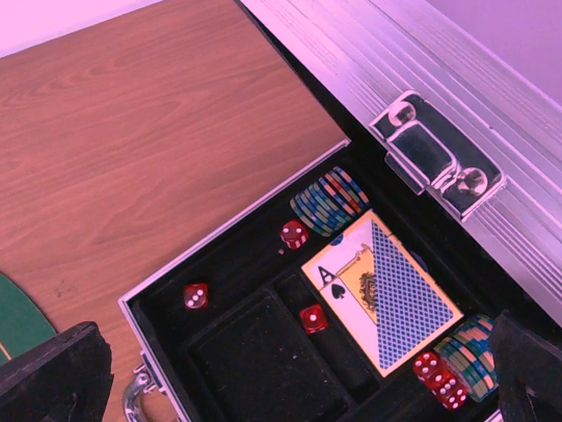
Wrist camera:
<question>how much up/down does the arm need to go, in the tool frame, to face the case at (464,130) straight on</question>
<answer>1.8 inches up</answer>
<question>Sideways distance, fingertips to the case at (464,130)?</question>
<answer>1.4 inches to the right</answer>
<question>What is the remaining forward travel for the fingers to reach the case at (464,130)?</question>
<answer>0.6 inches</answer>
